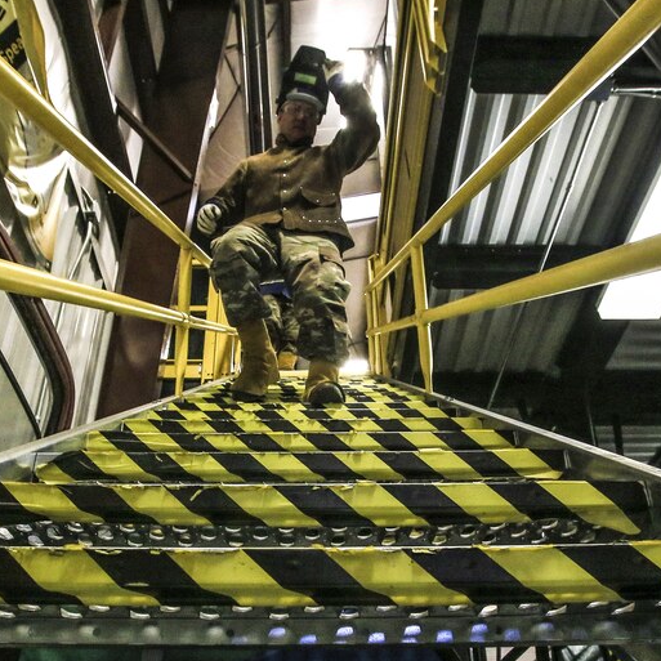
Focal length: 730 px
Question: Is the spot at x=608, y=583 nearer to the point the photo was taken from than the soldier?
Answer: Yes.

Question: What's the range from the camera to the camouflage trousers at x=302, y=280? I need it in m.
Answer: 2.85 m.

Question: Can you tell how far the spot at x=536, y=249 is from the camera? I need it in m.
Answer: 4.29 m.

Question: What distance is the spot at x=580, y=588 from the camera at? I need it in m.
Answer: 1.11 m.

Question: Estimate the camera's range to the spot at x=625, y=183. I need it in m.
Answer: 3.84 m.

